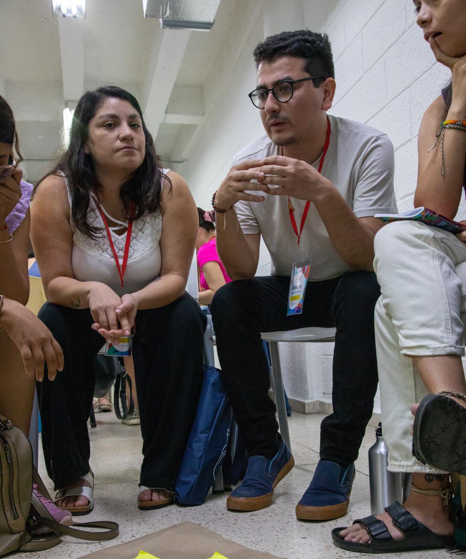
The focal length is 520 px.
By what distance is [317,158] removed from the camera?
1507 millimetres

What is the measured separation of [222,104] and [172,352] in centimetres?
409

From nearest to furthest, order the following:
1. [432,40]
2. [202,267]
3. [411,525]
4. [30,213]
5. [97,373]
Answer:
[411,525], [432,40], [30,213], [97,373], [202,267]

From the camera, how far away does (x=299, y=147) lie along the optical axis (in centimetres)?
149

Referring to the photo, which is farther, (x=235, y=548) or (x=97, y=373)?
(x=97, y=373)

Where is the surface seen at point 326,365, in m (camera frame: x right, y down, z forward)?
(0.51, 0.47, 2.82)

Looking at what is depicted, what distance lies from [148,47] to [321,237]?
4.17m

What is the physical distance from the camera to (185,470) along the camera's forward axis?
52.4 inches

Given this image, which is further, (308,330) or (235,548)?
(308,330)

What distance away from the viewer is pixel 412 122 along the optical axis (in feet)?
6.43

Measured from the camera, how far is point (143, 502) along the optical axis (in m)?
1.29

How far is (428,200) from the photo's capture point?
1058mm

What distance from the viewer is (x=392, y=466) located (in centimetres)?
91

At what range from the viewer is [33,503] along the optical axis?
107 centimetres

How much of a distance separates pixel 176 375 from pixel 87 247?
0.47 meters

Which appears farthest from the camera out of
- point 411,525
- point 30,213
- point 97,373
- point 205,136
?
point 205,136

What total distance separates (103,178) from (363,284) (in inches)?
35.6

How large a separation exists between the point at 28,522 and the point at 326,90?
4.42 feet

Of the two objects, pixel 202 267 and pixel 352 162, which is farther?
pixel 202 267

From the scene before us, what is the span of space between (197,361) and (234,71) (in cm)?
379

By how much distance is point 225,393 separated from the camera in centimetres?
139

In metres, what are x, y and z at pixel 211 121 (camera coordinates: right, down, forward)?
(-0.23, -1.69, 5.53)

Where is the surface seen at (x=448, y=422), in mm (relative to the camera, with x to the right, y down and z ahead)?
(302, 200, 725)
